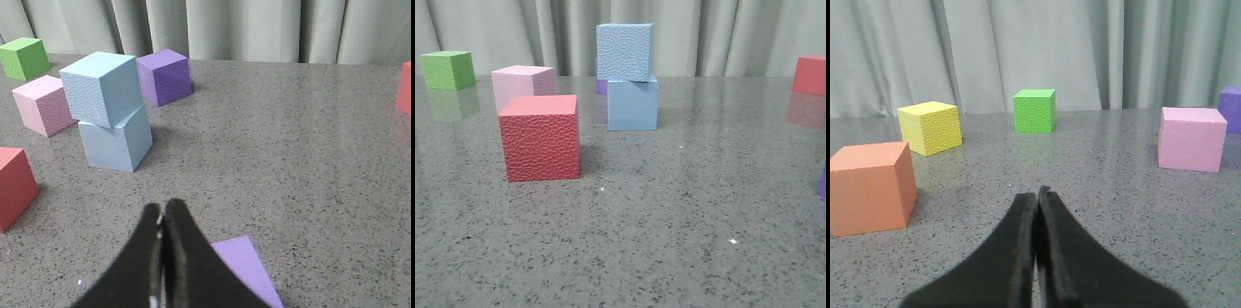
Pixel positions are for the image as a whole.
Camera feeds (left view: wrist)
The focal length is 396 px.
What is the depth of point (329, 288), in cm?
29.8
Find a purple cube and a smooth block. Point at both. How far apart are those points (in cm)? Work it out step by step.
Purple cube: at (164, 76), depth ~ 57.1 cm
Smooth block: at (116, 143), depth ~ 43.9 cm
Gap in the image plane ~ 10.5 cm
Depth gap = 57.1 - 43.9 = 13.2 cm
Total distance = sqrt(gap in the image plane**2 + depth gap**2) = sqrt(10.5**2 + 13.2**2) = 16.9 cm
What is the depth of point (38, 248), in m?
0.37
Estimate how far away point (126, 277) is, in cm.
7.6
